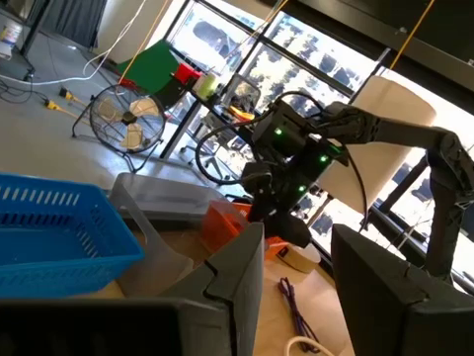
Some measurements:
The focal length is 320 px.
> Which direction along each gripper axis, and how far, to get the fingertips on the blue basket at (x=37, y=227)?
Left by 0.245m, down by 0.099m, forward by 0.189m
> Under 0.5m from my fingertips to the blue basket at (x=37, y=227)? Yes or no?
Yes
